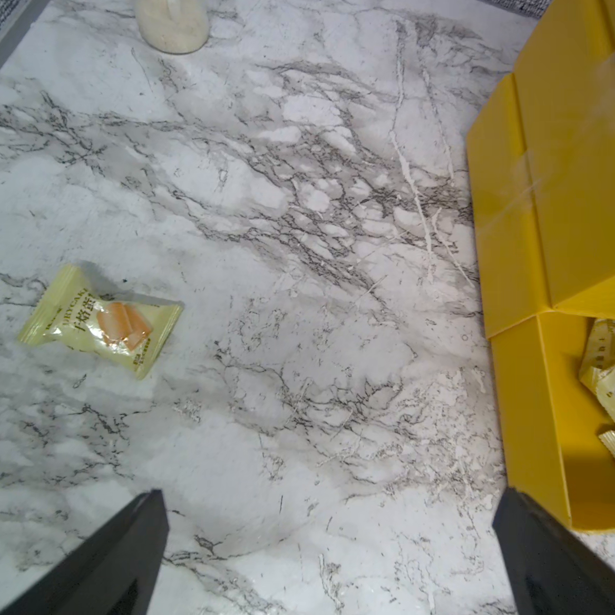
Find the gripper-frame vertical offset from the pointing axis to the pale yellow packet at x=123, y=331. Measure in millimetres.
down 28
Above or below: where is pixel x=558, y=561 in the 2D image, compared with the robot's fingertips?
below
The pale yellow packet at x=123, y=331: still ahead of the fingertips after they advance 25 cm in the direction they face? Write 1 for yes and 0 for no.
0
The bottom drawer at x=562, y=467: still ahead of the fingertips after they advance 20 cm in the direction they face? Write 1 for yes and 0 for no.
0
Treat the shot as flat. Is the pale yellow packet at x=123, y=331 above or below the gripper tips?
above
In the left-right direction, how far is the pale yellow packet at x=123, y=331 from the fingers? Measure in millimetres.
left 132
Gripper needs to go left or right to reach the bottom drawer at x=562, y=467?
right
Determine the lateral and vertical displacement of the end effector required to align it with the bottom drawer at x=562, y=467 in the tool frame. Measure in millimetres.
right 143, then down 88
